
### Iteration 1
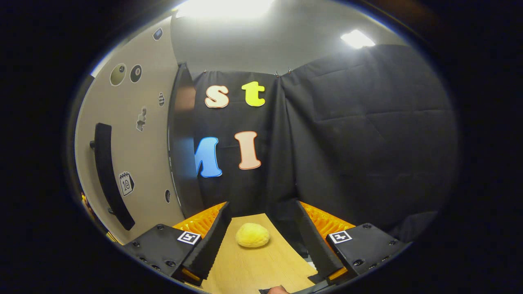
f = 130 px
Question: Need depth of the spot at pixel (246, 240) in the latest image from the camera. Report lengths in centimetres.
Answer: 47.6

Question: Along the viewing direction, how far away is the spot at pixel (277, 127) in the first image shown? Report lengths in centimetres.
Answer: 96.6


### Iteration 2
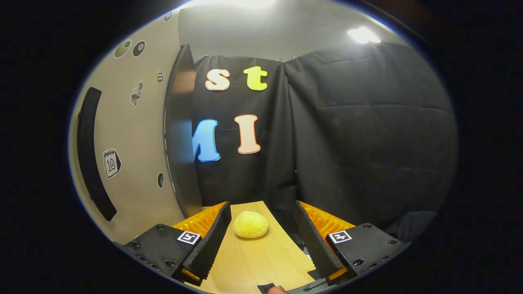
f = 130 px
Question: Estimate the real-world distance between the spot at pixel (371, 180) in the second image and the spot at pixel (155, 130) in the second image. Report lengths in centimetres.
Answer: 89.4

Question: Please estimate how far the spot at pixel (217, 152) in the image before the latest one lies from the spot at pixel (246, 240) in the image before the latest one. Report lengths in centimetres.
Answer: 63.9


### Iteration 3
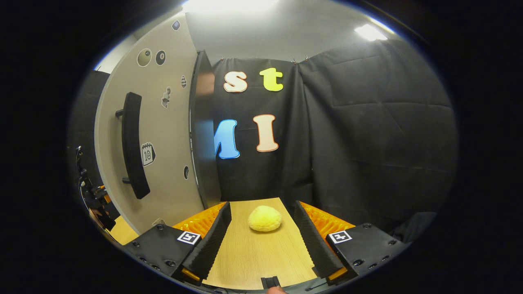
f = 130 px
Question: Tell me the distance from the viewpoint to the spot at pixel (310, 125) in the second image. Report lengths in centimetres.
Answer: 77.0


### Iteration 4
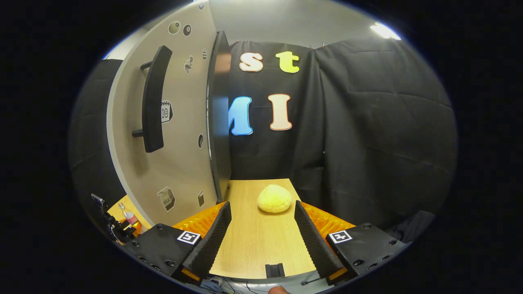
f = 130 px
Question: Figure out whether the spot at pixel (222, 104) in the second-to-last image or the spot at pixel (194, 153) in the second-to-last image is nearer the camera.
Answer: spot at pixel (194, 153) in the second-to-last image

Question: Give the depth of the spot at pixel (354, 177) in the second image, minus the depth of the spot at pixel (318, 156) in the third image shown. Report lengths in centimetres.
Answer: -26.1

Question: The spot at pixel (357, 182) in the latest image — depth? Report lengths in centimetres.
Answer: 61.9

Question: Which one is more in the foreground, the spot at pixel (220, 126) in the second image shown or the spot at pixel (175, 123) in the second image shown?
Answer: spot at pixel (175, 123) in the second image shown

